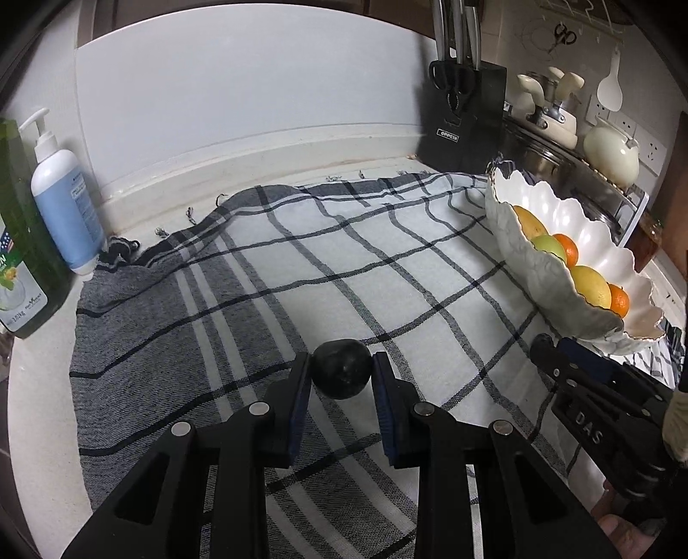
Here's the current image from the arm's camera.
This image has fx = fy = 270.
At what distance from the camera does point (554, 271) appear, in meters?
Maybe 0.145 meters.
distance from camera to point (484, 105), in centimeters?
Roughly 29.4 centimeters from the viewpoint.
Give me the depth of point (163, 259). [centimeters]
18.9 centimeters, roughly.
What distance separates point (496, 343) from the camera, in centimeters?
17.5 centimeters, roughly.
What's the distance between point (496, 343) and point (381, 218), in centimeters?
About 16.8 centimeters apart.
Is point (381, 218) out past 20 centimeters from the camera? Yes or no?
Yes.
